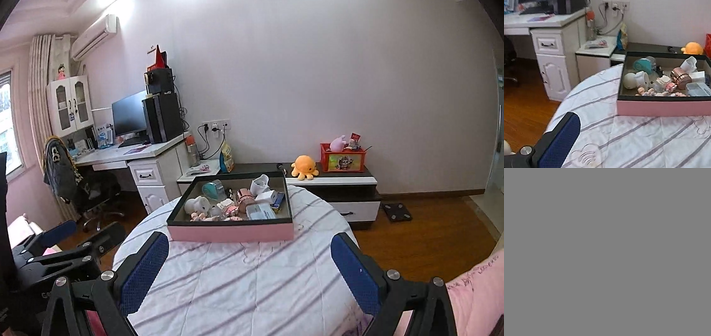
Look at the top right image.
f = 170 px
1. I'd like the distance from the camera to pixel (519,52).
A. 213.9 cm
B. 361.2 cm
A.
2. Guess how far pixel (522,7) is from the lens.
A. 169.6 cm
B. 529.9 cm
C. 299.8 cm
A.
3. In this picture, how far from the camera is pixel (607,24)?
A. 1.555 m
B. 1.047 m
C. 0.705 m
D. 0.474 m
A.
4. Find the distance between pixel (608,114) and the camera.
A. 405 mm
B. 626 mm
A.
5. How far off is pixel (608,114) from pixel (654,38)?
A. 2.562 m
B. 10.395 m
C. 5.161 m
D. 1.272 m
D.
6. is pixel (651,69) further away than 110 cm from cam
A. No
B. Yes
A.
